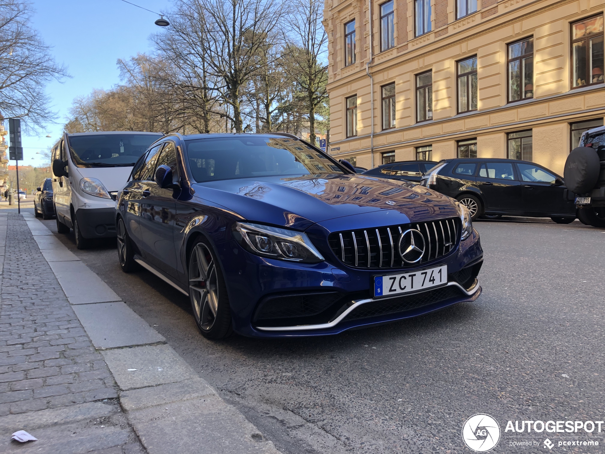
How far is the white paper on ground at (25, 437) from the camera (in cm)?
218.2
